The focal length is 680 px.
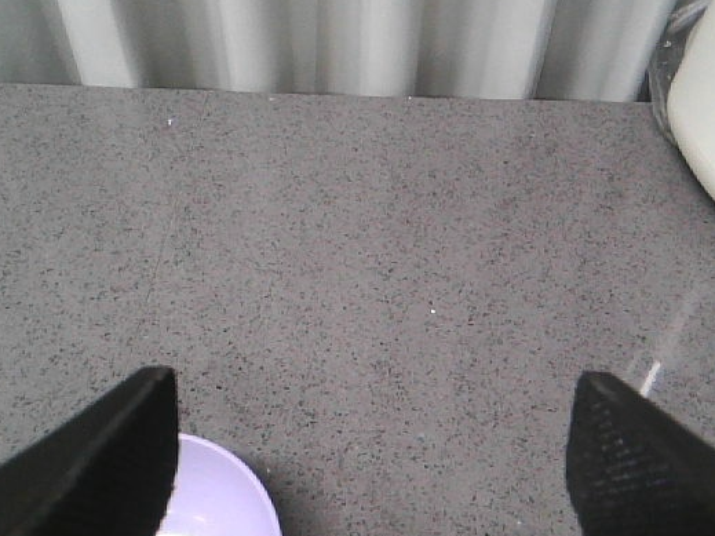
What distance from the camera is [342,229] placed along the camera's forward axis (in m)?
0.530

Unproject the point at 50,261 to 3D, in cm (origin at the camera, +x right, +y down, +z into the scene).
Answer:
(-22.1, -0.5, 50.3)

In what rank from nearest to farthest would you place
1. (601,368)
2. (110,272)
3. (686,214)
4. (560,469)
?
(560,469)
(601,368)
(110,272)
(686,214)

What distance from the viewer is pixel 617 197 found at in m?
0.559

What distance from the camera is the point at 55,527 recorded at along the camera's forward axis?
0.077 metres

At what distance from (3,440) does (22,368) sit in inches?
1.93

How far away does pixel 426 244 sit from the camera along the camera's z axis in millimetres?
520

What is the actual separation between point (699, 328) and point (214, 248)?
350mm

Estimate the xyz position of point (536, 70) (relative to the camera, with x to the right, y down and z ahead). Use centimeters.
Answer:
(17.0, -18.8, 64.1)

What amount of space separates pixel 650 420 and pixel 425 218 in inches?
17.57

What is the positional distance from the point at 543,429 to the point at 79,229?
1.191 ft

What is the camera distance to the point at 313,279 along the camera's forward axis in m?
0.495

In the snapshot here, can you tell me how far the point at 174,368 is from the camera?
44.1 centimetres

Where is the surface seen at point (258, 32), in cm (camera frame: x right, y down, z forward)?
(-8.8, -21.1, 60.9)

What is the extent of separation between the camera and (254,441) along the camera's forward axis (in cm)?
40.8

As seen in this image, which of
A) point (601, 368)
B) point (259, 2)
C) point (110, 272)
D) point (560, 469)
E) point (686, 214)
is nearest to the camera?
point (560, 469)

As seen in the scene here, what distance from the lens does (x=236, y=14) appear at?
1.947 feet

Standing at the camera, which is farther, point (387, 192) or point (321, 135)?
point (321, 135)

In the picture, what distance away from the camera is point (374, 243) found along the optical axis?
0.520 meters

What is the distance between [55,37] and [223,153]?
0.717ft

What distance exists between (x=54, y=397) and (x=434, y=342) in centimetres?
24.0

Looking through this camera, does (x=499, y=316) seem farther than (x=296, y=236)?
No

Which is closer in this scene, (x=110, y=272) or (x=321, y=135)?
(x=110, y=272)
